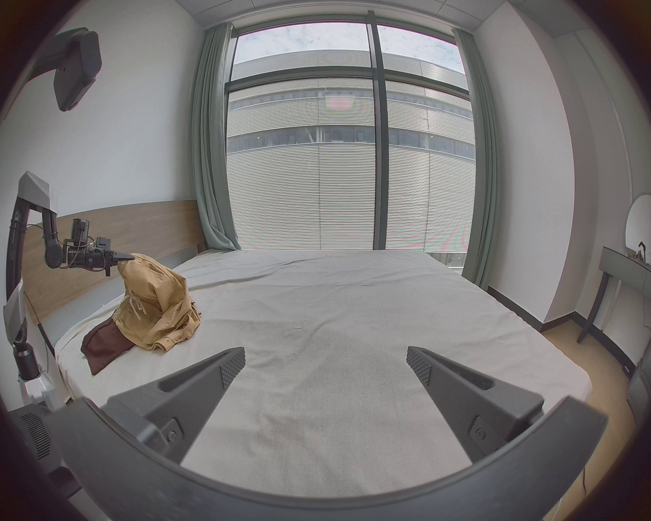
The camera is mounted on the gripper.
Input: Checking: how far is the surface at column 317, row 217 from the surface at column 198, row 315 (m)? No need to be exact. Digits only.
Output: 1.2
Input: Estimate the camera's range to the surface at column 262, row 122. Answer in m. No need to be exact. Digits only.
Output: 1.2
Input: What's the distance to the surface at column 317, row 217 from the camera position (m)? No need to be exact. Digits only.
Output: 1.5
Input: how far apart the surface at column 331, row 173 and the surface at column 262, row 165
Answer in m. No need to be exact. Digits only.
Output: 0.6
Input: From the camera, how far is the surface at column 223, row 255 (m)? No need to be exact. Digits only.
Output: 1.3
